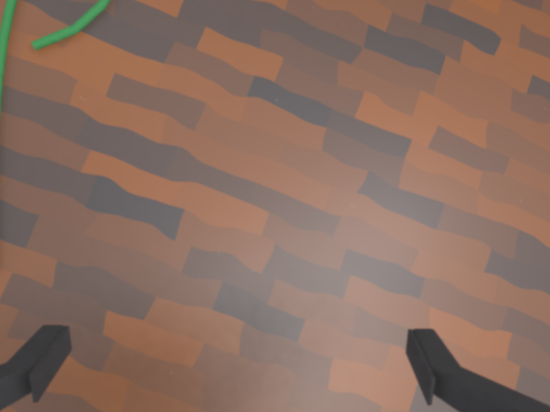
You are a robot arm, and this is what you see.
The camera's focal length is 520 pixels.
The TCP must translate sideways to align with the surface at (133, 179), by 61 mm left.
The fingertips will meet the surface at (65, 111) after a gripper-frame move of 96 mm left, 58 mm up and 125 mm forward.
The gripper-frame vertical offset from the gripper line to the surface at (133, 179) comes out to 24 mm up.
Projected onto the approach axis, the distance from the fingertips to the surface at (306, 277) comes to 102 mm.
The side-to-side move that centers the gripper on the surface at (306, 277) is 28 mm right.
